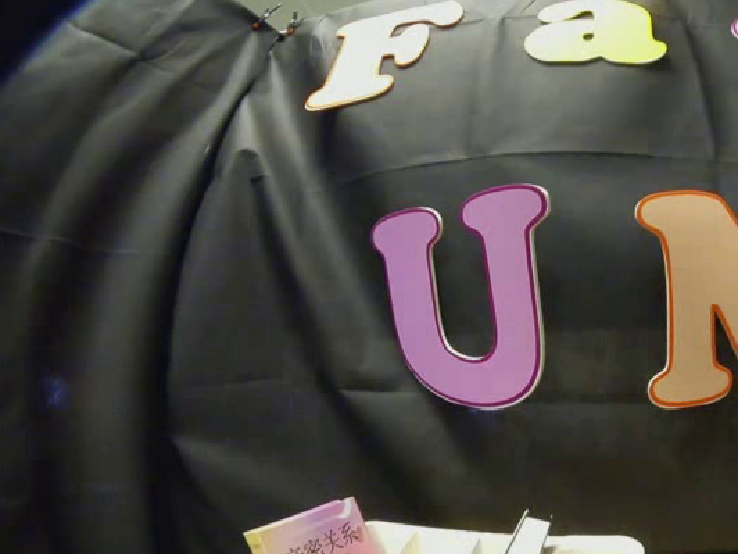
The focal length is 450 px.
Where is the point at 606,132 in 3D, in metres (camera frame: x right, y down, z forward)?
(0.308, -0.251, 0.541)

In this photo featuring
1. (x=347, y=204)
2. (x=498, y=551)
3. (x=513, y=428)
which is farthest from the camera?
(x=347, y=204)

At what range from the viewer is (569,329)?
1.685ft

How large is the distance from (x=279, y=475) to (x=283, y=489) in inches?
1.05

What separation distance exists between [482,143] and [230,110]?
0.574 meters

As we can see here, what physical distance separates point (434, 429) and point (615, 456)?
262 mm

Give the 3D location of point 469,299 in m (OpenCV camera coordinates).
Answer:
(0.136, 0.034, 0.589)

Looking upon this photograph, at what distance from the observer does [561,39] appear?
0.622m

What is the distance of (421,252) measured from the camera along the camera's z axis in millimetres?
640

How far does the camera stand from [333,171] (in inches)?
30.04

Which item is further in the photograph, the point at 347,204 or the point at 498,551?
the point at 347,204

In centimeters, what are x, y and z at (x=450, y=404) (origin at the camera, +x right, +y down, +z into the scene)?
(10.9, 20.2, 59.1)

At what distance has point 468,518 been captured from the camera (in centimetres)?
57.5

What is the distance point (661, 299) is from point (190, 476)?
0.793 m

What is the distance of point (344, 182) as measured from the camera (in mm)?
748

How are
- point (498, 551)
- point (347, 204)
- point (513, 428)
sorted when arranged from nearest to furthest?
point (498, 551)
point (513, 428)
point (347, 204)

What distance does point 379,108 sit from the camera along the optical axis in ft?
2.473

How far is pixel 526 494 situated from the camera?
1.723ft

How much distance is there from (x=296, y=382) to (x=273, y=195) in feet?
1.180

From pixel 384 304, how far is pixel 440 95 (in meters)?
0.404

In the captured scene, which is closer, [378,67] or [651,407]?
[651,407]

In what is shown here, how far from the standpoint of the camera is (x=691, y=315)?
0.429 metres

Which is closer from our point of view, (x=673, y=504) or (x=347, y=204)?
(x=673, y=504)
